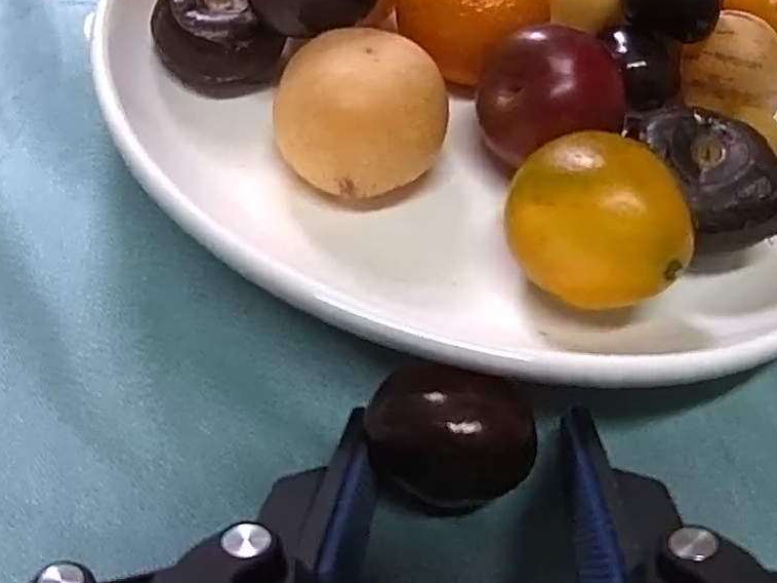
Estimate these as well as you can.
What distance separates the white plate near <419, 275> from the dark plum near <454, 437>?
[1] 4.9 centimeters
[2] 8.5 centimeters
[1] 4.9 centimeters
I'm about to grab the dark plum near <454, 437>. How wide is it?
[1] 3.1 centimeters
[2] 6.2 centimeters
[1] 3.1 centimeters
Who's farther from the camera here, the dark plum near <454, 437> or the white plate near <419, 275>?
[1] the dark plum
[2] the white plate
[2] the white plate
